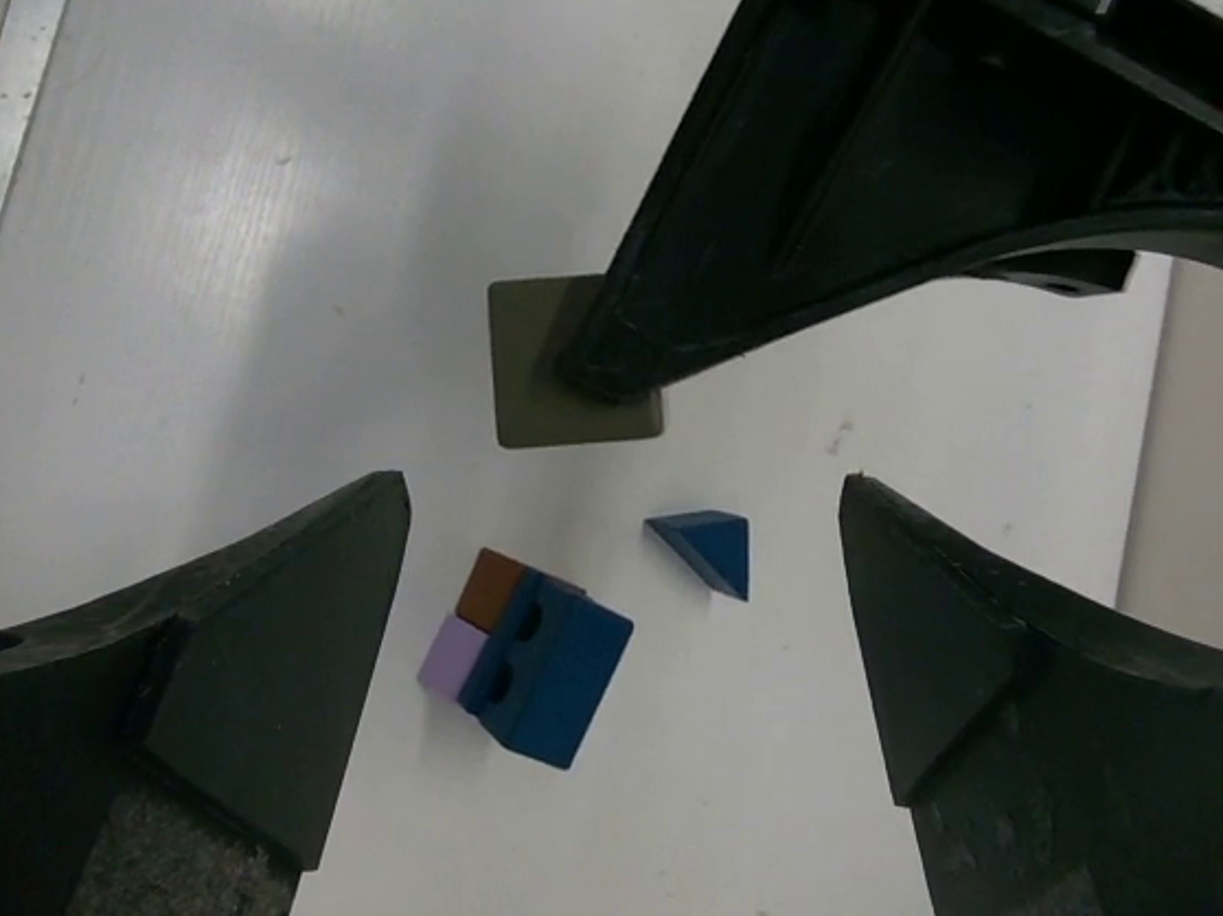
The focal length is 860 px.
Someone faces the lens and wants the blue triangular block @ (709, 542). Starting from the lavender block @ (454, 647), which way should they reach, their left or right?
Left

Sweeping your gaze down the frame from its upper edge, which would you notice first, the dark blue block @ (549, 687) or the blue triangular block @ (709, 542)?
The blue triangular block

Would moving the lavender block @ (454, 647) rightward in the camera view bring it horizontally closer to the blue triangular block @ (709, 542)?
Yes

